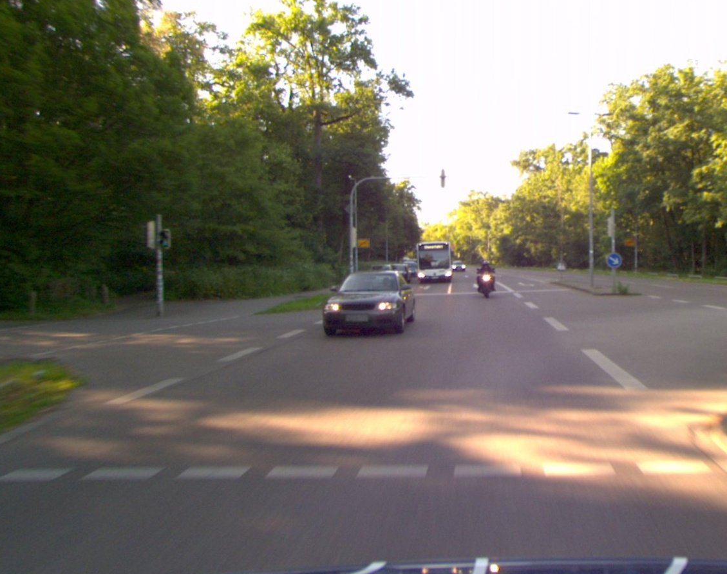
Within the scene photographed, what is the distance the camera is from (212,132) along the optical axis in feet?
99.7

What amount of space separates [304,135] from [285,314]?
122 feet

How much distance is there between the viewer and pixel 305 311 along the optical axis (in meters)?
21.6

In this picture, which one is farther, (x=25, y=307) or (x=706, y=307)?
(x=25, y=307)

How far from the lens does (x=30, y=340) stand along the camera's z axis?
15710mm

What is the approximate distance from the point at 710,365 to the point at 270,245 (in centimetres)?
2549

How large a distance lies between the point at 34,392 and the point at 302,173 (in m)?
39.5

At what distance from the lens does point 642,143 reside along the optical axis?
145ft

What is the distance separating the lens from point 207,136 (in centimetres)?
3040

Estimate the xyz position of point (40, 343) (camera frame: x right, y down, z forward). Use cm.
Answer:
(-696, 123, 1492)

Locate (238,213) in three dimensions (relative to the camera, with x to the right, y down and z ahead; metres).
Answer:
(-5.56, -3.49, 29.17)

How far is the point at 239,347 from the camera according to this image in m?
12.9

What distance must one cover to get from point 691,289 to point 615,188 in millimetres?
30339

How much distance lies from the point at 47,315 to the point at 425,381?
17.3 m

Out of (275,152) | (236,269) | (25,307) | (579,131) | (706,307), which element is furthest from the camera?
(579,131)

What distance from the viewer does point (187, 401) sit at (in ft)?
26.8

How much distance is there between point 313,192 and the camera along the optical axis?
4650 centimetres

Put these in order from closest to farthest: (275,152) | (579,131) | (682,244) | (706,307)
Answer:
(706,307)
(275,152)
(682,244)
(579,131)

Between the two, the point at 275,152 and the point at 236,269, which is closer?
the point at 236,269

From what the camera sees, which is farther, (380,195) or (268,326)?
(380,195)

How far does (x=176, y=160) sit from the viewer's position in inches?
845

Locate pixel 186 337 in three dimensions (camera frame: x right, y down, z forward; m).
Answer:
(-3.96, 1.16, 14.92)

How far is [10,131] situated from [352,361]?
1521 centimetres
